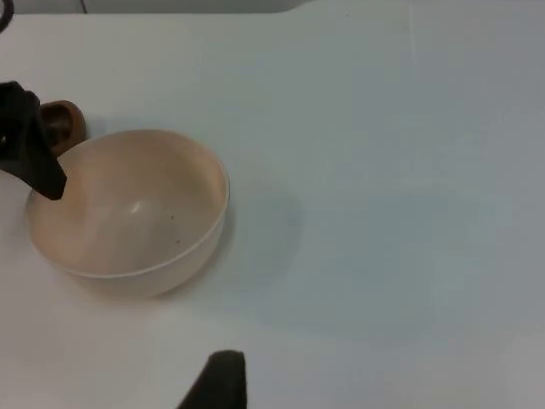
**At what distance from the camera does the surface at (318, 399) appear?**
398 millimetres

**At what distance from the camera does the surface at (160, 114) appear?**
608 millimetres

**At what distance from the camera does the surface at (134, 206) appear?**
513 millimetres

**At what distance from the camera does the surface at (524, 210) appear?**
499 millimetres

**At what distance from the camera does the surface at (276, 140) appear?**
573 millimetres

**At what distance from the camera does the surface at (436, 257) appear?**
472 millimetres

